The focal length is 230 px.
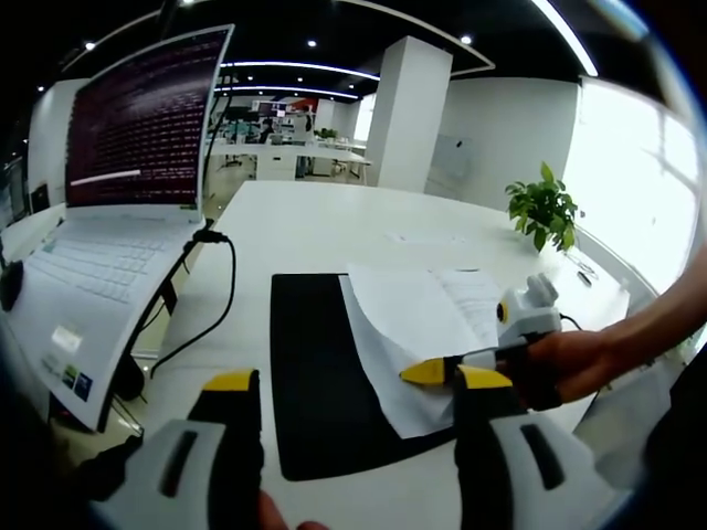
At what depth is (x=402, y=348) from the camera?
293mm

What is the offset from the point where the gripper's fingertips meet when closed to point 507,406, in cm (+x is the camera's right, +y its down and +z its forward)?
(5.5, -0.4, -5.3)

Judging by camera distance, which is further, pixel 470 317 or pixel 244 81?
pixel 244 81

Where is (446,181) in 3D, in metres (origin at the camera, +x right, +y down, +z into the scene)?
(1.418, -1.299, 3.275)

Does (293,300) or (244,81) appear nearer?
(293,300)

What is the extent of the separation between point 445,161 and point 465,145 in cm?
46.0

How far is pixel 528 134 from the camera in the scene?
1.870 m

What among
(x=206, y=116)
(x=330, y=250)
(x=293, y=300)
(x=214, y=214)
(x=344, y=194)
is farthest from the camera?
(x=214, y=214)

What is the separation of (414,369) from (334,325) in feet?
0.436

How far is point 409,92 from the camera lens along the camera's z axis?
2.222 metres

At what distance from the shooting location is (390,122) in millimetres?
2416

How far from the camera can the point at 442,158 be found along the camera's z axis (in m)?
3.216

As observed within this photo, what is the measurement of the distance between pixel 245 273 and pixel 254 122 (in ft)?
18.082

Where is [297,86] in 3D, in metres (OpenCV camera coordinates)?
(-1.681, -5.153, 5.123)

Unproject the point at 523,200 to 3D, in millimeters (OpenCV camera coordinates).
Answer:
(721, -278, 787)

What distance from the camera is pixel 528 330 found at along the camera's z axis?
0.620 ft

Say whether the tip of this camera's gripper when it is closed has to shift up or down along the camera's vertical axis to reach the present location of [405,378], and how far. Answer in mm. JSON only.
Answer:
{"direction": "down", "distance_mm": 64}

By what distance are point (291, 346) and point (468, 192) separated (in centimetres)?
331.7

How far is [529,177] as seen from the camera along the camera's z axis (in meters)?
1.995

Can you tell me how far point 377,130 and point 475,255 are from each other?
8.996 ft

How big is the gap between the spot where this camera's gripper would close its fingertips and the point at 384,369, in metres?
0.163

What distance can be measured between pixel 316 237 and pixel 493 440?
0.518 m

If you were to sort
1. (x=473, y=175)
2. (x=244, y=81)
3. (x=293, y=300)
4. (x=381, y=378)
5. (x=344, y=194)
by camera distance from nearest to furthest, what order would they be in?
(x=381, y=378) → (x=293, y=300) → (x=344, y=194) → (x=473, y=175) → (x=244, y=81)

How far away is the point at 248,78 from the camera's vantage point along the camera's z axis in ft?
13.897

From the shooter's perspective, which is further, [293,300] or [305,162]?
[305,162]

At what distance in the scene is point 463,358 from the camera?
0.196 metres

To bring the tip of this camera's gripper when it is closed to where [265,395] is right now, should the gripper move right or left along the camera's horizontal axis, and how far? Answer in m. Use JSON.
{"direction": "left", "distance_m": 0.099}
